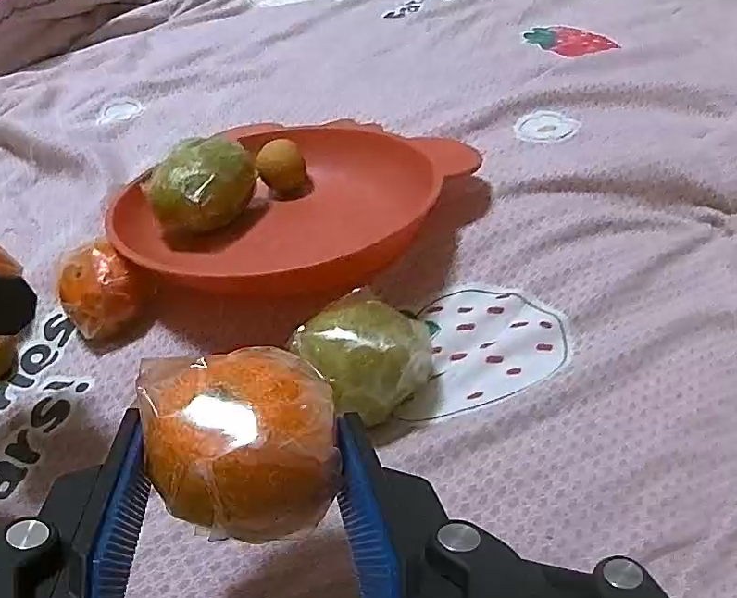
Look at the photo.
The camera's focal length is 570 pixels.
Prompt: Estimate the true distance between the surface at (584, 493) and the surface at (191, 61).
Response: 378 mm.

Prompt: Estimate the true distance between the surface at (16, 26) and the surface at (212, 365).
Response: 508 mm.

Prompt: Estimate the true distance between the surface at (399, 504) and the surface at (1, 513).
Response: 157 mm.

